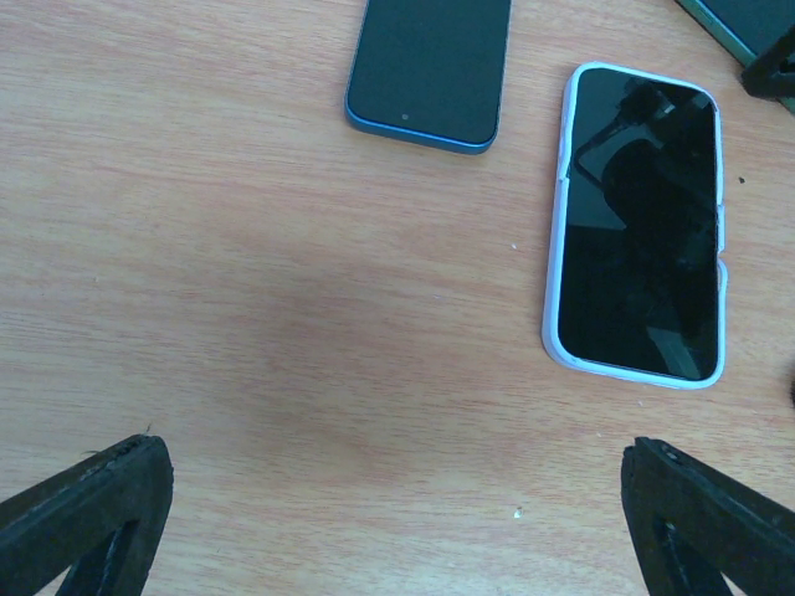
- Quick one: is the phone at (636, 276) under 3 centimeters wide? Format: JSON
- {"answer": false}
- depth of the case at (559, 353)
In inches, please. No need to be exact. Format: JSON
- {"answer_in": 8}
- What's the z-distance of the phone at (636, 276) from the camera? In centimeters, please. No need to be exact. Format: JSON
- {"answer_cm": 21}
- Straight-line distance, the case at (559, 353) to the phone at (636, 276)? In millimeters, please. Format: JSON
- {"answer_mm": 50}
